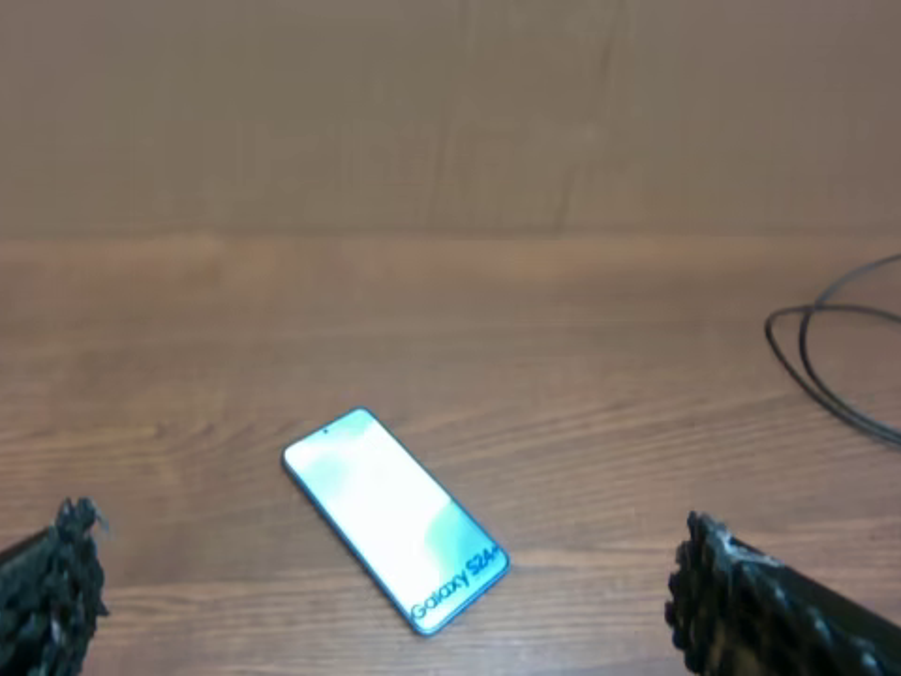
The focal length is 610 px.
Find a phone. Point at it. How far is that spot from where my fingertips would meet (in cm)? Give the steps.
Where the fingertips would meet: at (389, 554), depth ≈ 9.5 cm
Phone: at (428, 554), depth ≈ 37.6 cm
Ahead = object depth − fingertip depth = 37.6 − 9.5 = 28.1 cm
Right of the fingertips ≈ 2.1 cm
Down from the fingertips ≈ 9.9 cm
Distance = √(ahead² + right² + down²) = √(28.1² + 2.1² + 9.9²) = 29.9 cm
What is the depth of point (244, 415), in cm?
45.7
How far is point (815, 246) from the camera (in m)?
0.698
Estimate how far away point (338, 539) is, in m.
0.389
